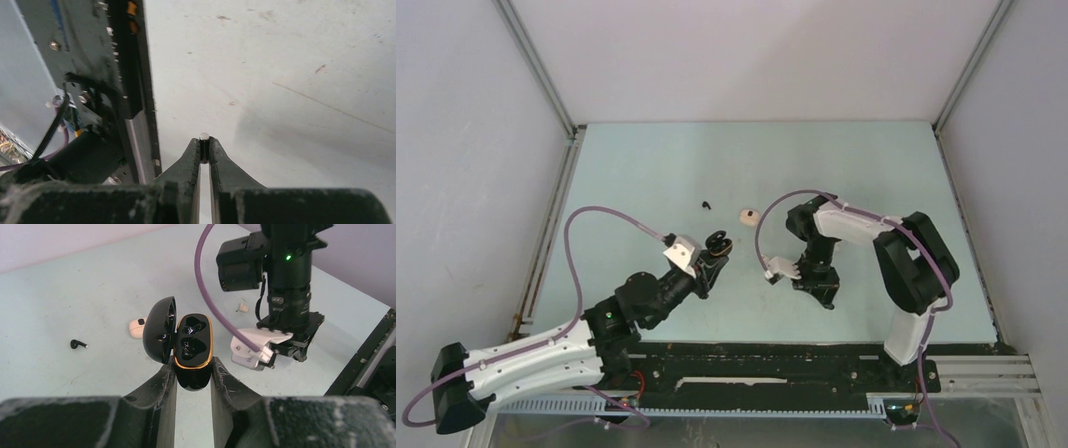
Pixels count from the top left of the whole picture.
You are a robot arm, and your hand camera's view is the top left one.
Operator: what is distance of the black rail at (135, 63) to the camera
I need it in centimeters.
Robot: 21.5 centimeters
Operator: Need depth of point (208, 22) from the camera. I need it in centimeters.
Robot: 13.8 centimeters
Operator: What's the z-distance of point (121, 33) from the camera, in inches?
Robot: 7.5 inches
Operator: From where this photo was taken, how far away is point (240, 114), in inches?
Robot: 6.6 inches
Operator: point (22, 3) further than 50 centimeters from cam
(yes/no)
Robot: no
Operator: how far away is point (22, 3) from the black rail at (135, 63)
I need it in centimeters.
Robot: 11.9 centimeters
